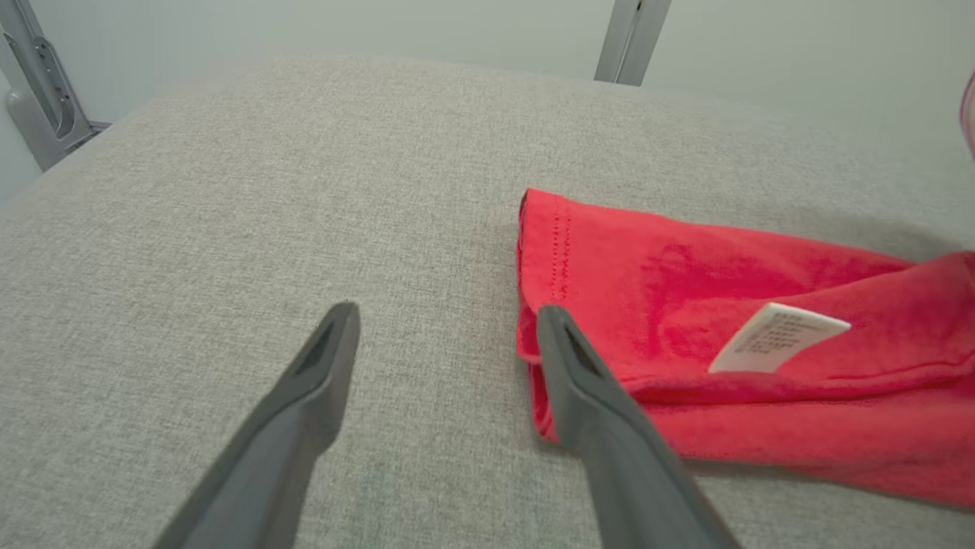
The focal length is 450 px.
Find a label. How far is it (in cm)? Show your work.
Pixel: (782, 330)
Edge pixels: (709, 372), (816, 312)
Size in pixels = sqrt((816 - 709)^2 + (372 - 312)^2) = 123 px
Real size: about 3.6 cm
Depth = focal length * real size / size in pixels = 450 * 3.6 / 123 = 13.2 cm
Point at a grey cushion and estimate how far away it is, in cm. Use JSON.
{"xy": [311, 184], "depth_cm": 24.1}
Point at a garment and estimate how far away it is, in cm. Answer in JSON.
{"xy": [884, 412], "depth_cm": 13.8}
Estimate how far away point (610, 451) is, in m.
0.07
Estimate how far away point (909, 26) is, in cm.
55.6
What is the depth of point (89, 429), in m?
0.15
